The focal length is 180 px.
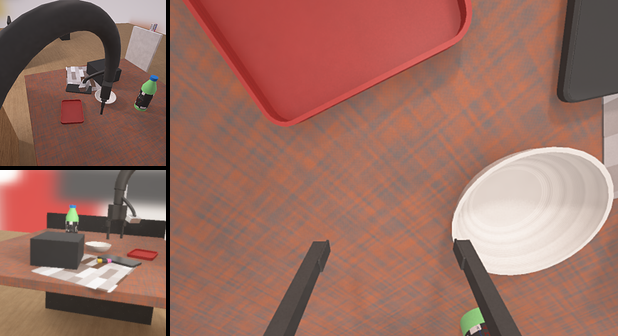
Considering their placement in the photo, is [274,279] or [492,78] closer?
[492,78]

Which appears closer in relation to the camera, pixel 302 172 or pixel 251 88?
pixel 251 88

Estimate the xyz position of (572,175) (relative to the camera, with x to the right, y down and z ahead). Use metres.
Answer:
(0.128, 0.005, 0.129)

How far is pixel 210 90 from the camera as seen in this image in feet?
0.39

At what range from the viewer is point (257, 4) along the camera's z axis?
100 mm

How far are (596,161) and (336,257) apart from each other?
217 millimetres

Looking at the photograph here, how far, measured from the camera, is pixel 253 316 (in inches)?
8.51

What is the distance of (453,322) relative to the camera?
0.741ft

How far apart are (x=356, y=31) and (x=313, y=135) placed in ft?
0.24

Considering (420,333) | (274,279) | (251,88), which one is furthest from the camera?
(420,333)

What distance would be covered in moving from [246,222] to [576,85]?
0.892 feet

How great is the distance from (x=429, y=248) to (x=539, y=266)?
8.9cm

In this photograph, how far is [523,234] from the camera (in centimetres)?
15.8

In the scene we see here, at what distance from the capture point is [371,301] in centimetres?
20.8

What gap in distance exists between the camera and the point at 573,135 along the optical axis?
13.4 cm

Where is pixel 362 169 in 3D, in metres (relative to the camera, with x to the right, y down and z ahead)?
(-0.025, 0.001, 0.143)

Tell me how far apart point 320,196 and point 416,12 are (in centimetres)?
14.5

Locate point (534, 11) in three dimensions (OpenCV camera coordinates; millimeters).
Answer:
(83, -92, 105)

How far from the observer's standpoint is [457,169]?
14.4 centimetres

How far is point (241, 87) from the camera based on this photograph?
11.9 cm

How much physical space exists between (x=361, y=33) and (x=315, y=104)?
52mm

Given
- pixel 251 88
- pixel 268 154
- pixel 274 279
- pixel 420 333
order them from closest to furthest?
pixel 251 88
pixel 268 154
pixel 274 279
pixel 420 333
